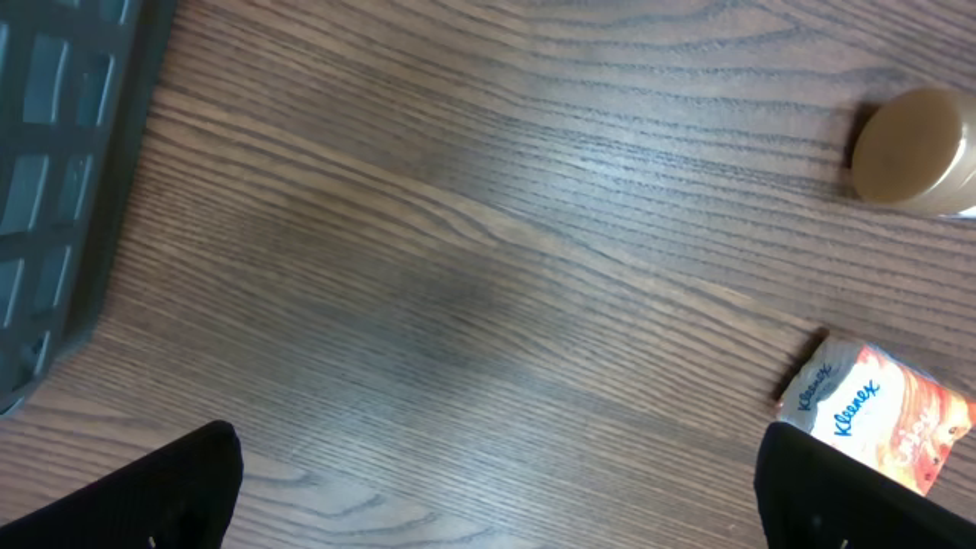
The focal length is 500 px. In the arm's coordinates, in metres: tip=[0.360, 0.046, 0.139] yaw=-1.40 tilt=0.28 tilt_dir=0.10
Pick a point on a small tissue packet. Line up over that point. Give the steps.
Small tissue packet: at (873, 406)
Where the gripper would land: (482, 290)
Error right in the image ≈ 0.175 m
Error up in the image ≈ -0.045 m
Image right, in the arm's axes = (cos(yaw), sin(yaw)) = (cos(-1.40), sin(-1.40)) = (0.170, -0.985)
Image up, in the arm's axes = (-sin(yaw), cos(yaw)) = (0.985, 0.170)
Move = error right × image right + error up × image up = 0.175 × (0.170, -0.985) + (-0.045) × (0.985, 0.170) = (-0.015, -0.180) m
New position = tip + move = (0.360, 0.046) + (-0.015, -0.180) = (0.345, -0.134) m
Length of the move = √((-0.015)² + (-0.180)²) = 0.181 m
Lined up before the move (within 0.02 m)? 0.181 ≥ 0.02, so no
